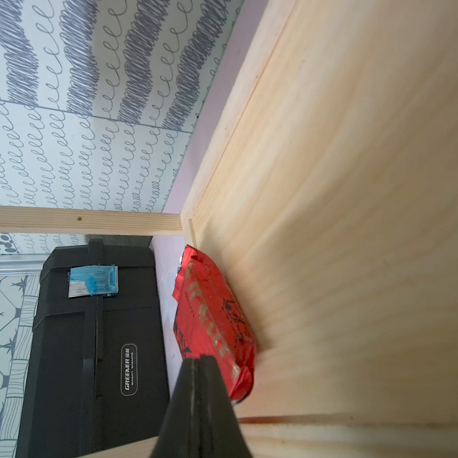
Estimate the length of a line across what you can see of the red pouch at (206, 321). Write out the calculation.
Real size ≈ 8.2 cm
Edges: (181, 265), (241, 399)
Apparent size = √((241 − 181)² + (399 − 265)²) = 147 px
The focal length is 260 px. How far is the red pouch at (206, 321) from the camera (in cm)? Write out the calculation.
Distance = focal length × real size ÷ apparent size = 260 × 8.2 ÷ 147 = 14.5 cm
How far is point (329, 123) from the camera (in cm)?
9.7
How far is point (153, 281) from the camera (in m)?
0.44
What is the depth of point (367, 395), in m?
0.08
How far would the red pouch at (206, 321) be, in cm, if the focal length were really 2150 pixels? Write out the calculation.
Distance = focal length × real size ÷ apparent size = 2150 × 8.2 ÷ 147 = 119.9 cm
